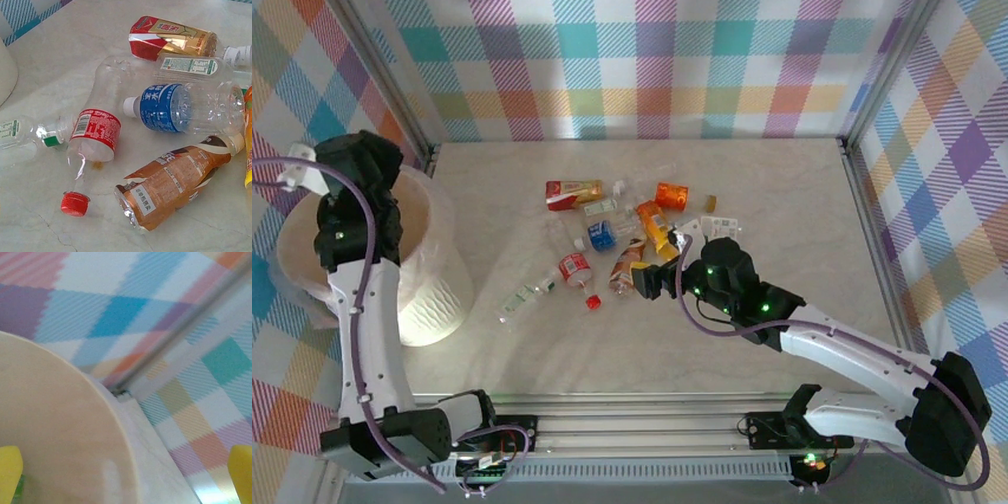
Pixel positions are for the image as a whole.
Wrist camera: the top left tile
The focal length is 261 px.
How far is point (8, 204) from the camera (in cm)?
35.0
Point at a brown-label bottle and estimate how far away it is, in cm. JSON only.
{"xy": [178, 186], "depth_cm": 26.4}
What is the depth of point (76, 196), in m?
0.29
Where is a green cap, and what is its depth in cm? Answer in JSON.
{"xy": [51, 141], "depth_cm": 37.3}
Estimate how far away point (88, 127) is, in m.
0.33
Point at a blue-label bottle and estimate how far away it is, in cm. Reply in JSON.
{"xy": [188, 106], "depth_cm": 30.6}
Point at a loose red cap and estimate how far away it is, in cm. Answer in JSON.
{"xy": [74, 202], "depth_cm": 28.8}
